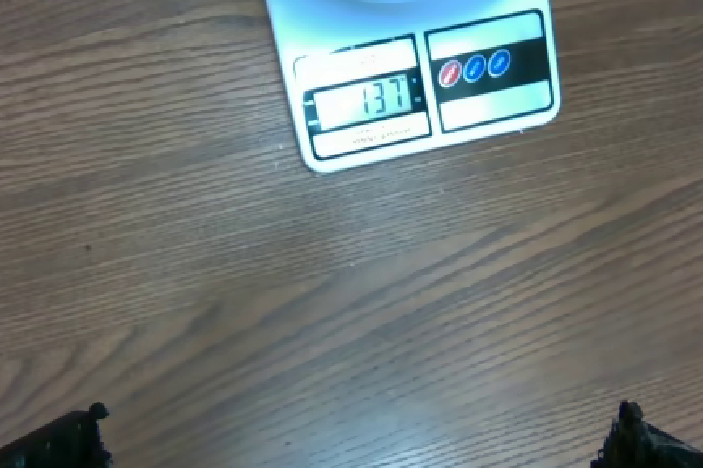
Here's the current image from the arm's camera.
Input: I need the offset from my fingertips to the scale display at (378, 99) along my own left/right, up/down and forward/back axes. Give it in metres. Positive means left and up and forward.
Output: -0.009, 0.022, 0.230
